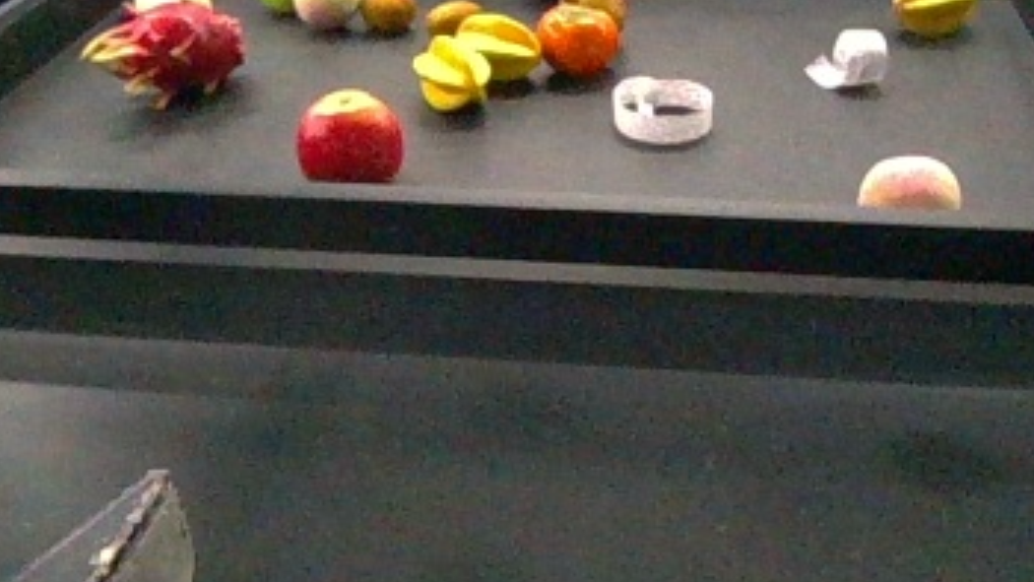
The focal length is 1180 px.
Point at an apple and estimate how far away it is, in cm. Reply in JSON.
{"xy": [347, 131], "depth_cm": 102.6}
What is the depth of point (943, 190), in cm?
95.6
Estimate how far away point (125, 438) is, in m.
0.78
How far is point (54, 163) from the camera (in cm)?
112.7
